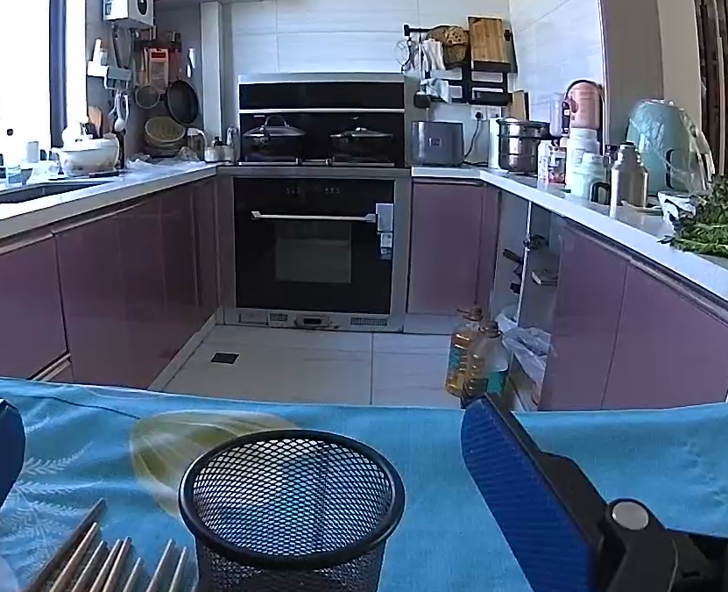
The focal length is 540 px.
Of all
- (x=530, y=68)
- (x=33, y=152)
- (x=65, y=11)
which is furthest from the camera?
(x=530, y=68)

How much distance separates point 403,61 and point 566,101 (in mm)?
1222

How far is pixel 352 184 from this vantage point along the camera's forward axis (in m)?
2.422

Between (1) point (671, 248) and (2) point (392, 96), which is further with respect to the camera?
(2) point (392, 96)

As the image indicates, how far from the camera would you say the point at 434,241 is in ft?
8.153

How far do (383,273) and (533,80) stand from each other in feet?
4.053

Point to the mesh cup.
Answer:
(290, 560)

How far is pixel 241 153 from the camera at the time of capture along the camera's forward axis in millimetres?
2669

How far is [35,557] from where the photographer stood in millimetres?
243

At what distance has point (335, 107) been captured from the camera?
269.8 centimetres

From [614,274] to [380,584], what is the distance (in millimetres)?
969

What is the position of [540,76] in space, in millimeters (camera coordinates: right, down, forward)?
(896, -1008, 2343)

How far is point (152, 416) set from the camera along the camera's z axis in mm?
389

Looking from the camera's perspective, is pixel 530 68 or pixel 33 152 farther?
pixel 530 68

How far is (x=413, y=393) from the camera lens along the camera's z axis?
6.739ft

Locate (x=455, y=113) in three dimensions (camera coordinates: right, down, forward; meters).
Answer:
(0.536, -0.976, 2.816)

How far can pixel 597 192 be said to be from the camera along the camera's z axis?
133.0cm

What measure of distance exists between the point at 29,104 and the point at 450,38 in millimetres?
2169
